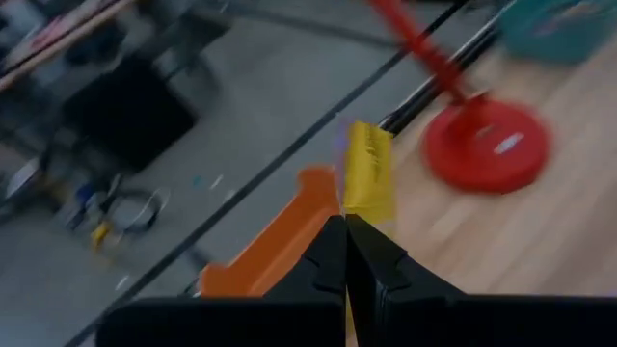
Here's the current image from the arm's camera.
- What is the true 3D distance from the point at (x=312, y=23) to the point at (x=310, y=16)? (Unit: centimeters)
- That's roughly 16.0 cm.
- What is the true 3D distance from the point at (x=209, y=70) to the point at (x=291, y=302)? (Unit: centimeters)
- That's roughly 291.7 cm.
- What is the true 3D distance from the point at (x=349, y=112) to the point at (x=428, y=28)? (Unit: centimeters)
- That's roughly 86.3 cm.
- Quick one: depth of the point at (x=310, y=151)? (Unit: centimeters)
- Its depth is about 177.4 cm.
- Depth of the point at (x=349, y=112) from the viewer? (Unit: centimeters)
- Its depth is about 187.0 cm.
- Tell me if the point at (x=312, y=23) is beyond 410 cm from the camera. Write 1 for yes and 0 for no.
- 0
